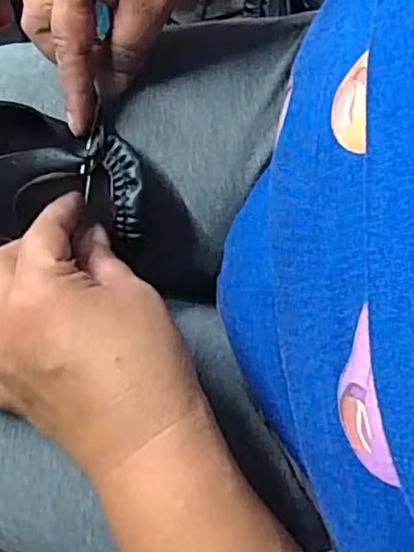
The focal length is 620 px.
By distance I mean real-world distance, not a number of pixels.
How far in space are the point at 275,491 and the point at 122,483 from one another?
0.091 meters

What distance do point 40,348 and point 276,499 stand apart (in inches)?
5.18

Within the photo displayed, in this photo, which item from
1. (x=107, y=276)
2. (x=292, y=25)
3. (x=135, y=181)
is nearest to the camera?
(x=107, y=276)

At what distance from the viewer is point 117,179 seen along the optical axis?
0.307m

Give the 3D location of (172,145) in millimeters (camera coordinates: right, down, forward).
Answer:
(-19, -69, 318)

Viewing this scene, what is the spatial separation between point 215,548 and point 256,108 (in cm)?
20.5

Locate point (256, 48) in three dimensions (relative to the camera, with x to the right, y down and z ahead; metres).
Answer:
(0.027, -0.125, 0.333)

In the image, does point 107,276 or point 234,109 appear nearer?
point 107,276

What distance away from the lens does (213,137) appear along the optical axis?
31.8cm

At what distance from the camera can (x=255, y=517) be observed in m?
0.227

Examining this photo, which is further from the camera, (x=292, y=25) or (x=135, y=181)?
(x=292, y=25)

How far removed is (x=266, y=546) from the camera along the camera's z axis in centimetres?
22.2

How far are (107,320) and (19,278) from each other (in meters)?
0.040

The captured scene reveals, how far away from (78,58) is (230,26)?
0.110 meters

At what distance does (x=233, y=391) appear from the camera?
30.4 cm

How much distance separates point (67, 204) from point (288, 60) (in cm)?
14.0

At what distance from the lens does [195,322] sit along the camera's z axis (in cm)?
33.5

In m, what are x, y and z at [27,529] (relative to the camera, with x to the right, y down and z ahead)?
(-0.086, 0.119, 0.297)

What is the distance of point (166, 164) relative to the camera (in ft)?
1.057

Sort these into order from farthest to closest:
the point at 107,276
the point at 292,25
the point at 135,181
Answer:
1. the point at 292,25
2. the point at 135,181
3. the point at 107,276

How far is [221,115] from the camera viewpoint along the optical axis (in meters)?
0.318

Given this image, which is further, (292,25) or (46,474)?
(292,25)

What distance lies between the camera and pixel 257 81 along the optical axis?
321mm
